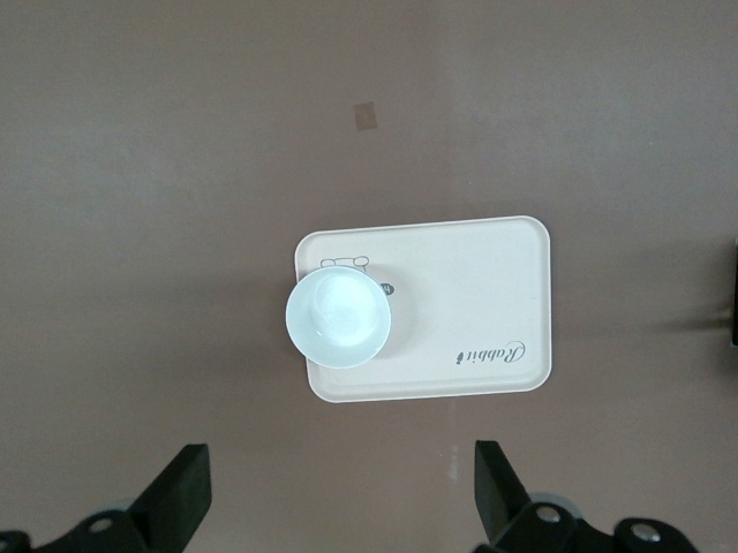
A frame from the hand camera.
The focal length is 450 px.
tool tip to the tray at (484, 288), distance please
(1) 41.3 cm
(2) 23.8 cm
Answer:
(1) 41.3 cm
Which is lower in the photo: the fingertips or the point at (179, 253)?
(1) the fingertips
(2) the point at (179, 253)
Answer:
(1) the fingertips
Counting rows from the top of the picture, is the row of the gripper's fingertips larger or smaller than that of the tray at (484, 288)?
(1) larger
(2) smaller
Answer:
(1) larger
